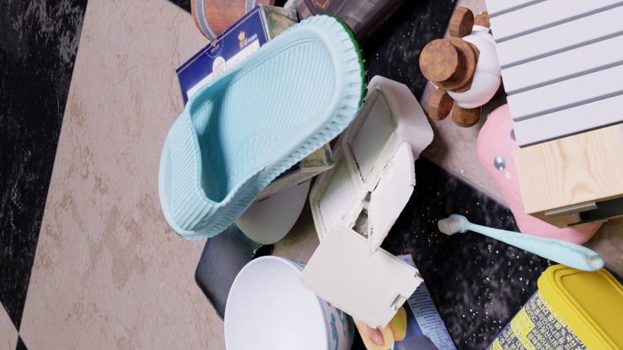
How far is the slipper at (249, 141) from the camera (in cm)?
55.1
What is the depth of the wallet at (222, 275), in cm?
77.4
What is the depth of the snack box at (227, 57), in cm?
62.0
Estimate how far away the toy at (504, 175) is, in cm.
49.0
